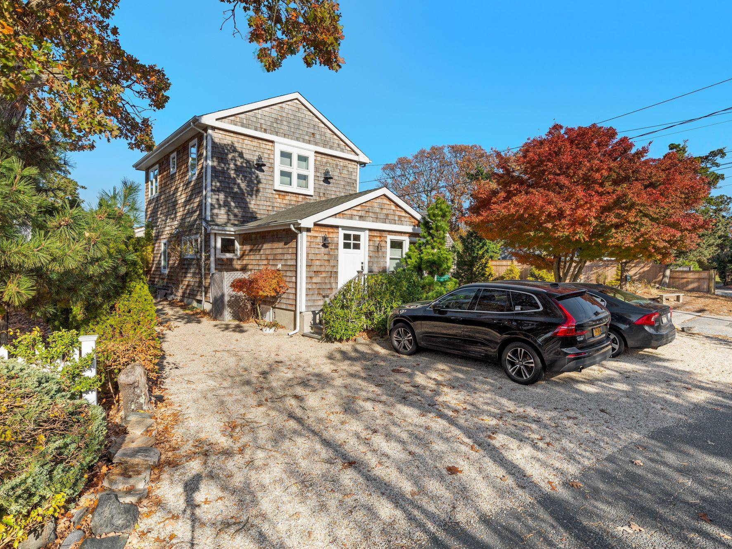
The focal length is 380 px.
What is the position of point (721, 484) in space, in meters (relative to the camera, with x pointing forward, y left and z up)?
(3.37, -3.27, -1.93)

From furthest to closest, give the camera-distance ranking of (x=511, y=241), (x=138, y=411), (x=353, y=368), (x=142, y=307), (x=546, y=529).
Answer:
(x=511, y=241) > (x=353, y=368) > (x=142, y=307) > (x=138, y=411) > (x=546, y=529)

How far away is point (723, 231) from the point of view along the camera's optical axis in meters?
26.4

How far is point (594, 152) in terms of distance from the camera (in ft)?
34.6

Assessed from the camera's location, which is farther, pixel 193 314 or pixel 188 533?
pixel 193 314

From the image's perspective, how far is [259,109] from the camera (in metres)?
14.6

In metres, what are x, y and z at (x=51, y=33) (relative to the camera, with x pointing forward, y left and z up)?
(6.58, 5.28, 4.06)

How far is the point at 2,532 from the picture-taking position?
8.62 ft

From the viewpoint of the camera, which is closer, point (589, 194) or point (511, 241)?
point (589, 194)

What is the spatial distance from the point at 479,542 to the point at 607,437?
2582 millimetres

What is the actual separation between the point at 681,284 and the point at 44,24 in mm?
30889

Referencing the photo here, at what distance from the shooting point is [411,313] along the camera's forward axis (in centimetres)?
816

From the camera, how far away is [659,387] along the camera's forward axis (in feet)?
19.9

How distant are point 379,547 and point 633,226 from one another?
11018 mm

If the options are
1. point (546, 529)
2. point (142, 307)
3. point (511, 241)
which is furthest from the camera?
point (511, 241)

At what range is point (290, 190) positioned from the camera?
15401 mm

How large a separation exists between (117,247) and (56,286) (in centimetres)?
78

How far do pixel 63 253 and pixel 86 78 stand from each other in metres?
4.31

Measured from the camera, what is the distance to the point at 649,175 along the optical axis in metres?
10.7

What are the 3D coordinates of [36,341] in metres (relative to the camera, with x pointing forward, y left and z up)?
(4.31, 3.62, -0.74)

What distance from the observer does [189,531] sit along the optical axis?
2.94 m

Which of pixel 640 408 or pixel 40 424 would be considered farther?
pixel 640 408

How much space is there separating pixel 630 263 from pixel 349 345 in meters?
23.0
